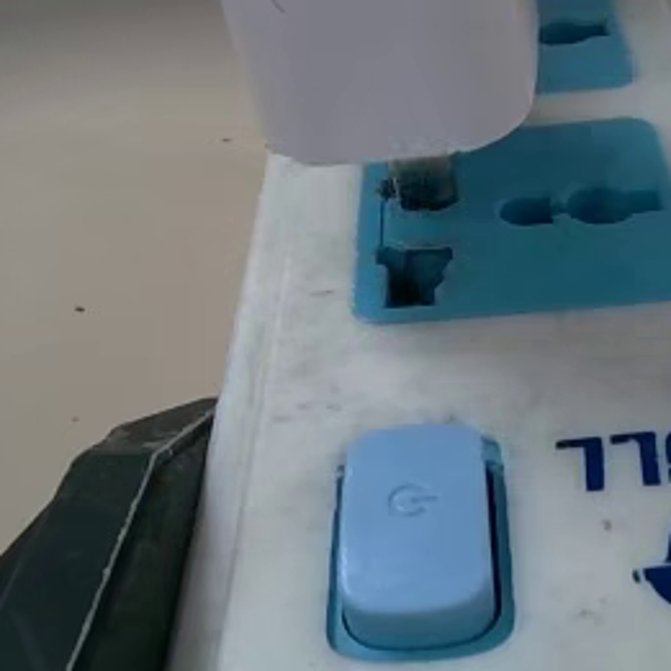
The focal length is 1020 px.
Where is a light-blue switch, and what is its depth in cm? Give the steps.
Position in the image: (415, 584)
Opposite edges: (337, 545), (490, 530)
Size in the image = sqrt((490 - 337)^2 + (545 - 530)^2) = 154 px
Real size: about 1.0 cm
Depth = focal length * real size / size in the image = 1020 * 1.0 / 154 = 6.6 cm
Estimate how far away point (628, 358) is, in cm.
8.2
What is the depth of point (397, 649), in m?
0.07
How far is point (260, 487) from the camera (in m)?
0.07
